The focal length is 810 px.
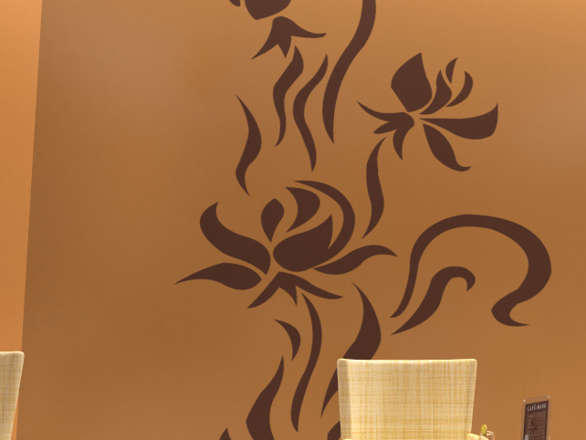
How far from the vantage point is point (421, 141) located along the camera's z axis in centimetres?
433

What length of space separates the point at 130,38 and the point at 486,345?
2456 millimetres

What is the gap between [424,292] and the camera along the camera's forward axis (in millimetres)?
4316

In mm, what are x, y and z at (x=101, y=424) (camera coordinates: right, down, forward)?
(-935, 999, 3954)

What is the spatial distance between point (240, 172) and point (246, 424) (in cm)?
129

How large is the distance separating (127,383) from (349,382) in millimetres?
1169

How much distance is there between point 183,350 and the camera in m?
4.05

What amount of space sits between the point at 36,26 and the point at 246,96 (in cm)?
105

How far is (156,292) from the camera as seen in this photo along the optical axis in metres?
4.03

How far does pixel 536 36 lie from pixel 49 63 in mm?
2578

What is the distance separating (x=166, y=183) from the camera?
405 cm

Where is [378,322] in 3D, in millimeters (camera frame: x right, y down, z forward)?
(453, 544, 4258)

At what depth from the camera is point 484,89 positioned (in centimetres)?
441

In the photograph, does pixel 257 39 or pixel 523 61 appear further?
pixel 523 61

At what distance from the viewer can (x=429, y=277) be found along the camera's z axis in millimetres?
4325

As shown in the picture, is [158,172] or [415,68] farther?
[415,68]

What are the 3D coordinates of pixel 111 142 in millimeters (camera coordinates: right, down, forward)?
(-881, -374, 4000)

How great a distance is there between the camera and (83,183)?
3967 mm

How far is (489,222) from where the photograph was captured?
14.5 ft

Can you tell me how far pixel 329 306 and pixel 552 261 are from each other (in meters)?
1.31

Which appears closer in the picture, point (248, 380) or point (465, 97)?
point (248, 380)
